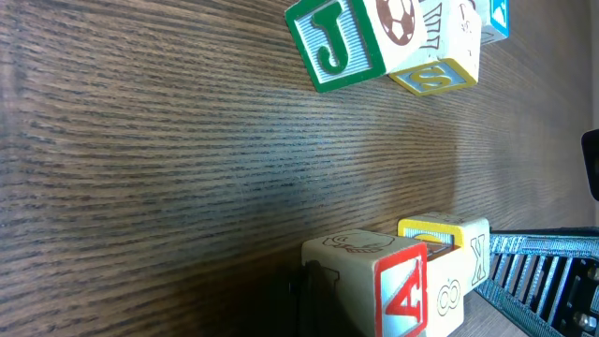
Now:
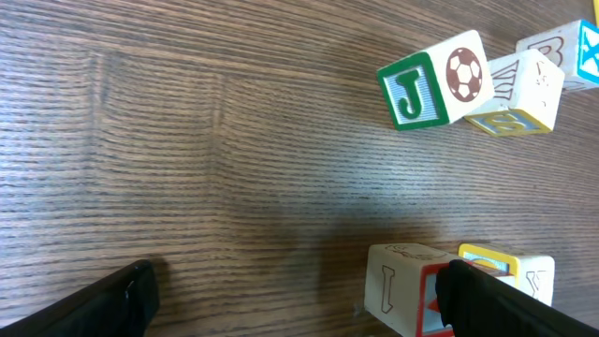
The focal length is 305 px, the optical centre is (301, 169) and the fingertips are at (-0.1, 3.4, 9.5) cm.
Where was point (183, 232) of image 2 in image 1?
out of view
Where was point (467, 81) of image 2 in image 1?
[400, 19]
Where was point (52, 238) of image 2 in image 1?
out of view
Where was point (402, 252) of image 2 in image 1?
[345, 245]
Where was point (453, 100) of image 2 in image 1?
[388, 42]
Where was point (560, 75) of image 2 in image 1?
[479, 21]
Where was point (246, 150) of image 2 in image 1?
[86, 134]
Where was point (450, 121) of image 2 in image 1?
[387, 70]
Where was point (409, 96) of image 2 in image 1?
[330, 43]
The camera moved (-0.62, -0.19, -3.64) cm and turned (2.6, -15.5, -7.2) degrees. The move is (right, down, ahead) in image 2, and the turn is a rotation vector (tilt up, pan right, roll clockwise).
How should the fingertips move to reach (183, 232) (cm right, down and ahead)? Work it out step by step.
Match in image 1: out of view, so can't triangulate
Depth: about 10.3 cm
Right of the camera = (x - centre x) * depth / focal length = (183 - 301) * 10.3 / 305 = -4.0 cm
Down from the camera = (y - centre y) * depth / focal length = (232 - 169) * 10.3 / 305 = 2.1 cm
Offset = (right, down, depth) - fingertips = (-4.0, 2.1, 10.3) - (-0.1, 3.4, 9.5) = (-3.9, -1.3, 0.8) cm
Between the fingers? maybe
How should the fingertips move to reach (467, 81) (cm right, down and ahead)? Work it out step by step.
Match in image 1: (400, 19)
Lens distortion: small
Corrected for the turn = (400, 19) rotated by (-2.6, 15.5, 7.2) degrees = (520, 36)
Shift in x = 520 - 467 = 53 px
Pixels from centre = 520 - 301 = 219 px
Depth = (focal length * move right - pixels from centre * move ahead) / shift = (305 * (-0.62) - 219 * (-3.64)) / 53 = (-189.1 - (-797.16)) / 53 = 608.06 / 53 = 11.5 cm
Right of the camera = (x - centre x) * depth / focal length = (467 - 301) * 11.5 / 305 = 6.3 cm
Down from the camera = (y - centre y) * depth / focal length = (81 - 169) * 11.5 / 305 = -3.3 cm
Offset = (right, down, depth) - fingertips = (6.3, -3.3, 11.5) - (-0.1, 3.4, 9.5) = (6.4, -6.7, 2.0) cm
Between the fingers? no
